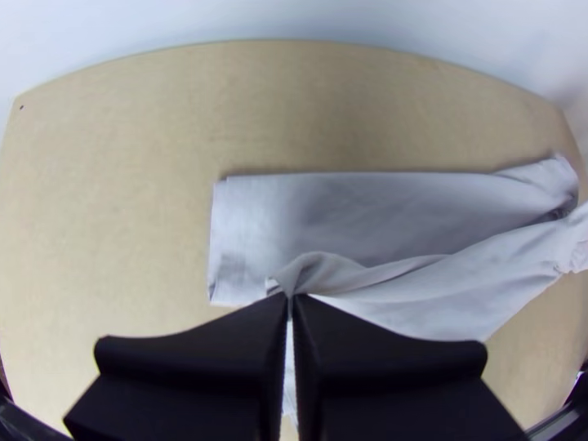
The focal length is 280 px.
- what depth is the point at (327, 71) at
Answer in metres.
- Approximately 0.294 m.
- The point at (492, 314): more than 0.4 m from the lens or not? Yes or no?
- no
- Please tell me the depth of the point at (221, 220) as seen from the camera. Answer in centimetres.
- It's 23.0 cm away.
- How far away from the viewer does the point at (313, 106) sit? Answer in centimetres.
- It's 27.7 cm away.
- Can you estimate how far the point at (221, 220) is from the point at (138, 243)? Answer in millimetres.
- I'd say 76 mm.
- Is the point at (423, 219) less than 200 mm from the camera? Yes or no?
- no
